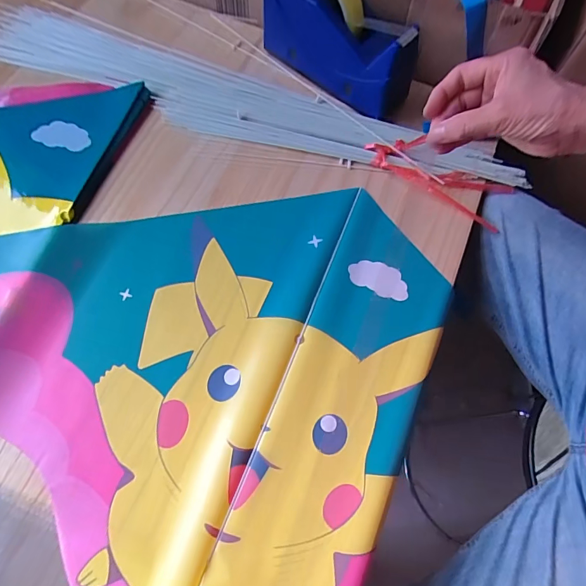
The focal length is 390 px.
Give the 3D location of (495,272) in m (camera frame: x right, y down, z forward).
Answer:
(0.255, -0.025, 0.486)

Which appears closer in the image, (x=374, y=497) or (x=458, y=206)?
(x=374, y=497)

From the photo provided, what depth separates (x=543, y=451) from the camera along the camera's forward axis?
463mm

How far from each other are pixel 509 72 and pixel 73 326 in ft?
1.535

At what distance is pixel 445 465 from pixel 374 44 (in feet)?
2.688

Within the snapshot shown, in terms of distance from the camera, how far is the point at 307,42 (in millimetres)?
536

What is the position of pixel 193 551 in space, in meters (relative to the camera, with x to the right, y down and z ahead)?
(-0.087, 0.229, 0.336)

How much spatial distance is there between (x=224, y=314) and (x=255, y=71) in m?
0.373

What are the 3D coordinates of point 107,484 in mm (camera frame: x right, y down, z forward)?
(-173, 180, 361)

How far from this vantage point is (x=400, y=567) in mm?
742

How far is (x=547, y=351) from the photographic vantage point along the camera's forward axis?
440 millimetres

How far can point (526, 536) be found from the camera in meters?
0.372

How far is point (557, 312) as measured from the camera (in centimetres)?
43.2

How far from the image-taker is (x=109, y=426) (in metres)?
0.382

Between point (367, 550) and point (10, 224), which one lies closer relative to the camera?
point (367, 550)

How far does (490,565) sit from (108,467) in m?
0.390

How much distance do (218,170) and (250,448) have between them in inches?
13.07

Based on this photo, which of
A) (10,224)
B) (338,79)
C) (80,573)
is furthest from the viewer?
(338,79)

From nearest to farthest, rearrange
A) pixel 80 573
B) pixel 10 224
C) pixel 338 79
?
pixel 80 573, pixel 10 224, pixel 338 79

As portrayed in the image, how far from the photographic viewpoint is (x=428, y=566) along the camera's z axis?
74.3cm

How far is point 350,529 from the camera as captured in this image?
34.7cm

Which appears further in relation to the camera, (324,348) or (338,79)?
(338,79)

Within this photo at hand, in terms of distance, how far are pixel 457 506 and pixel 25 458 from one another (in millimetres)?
818
